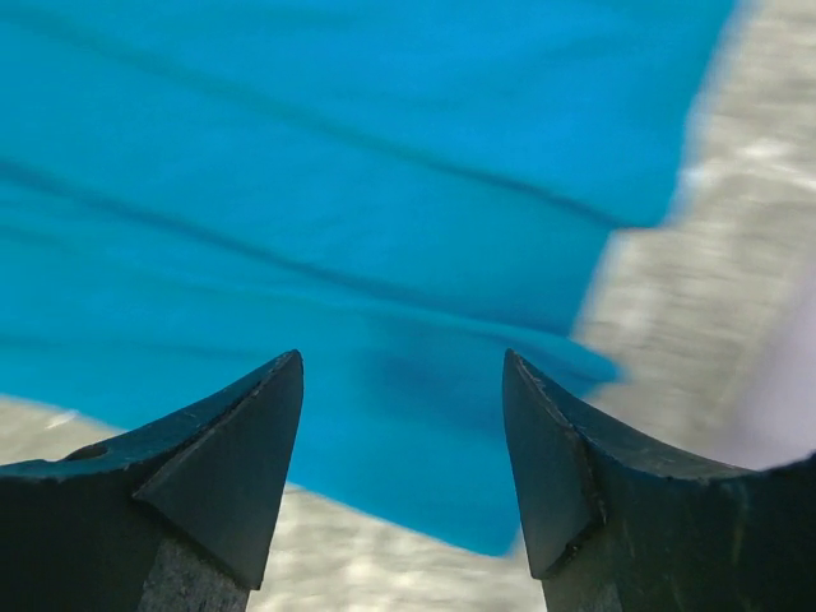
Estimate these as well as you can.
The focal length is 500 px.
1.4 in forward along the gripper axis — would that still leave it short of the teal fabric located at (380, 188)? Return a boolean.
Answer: true
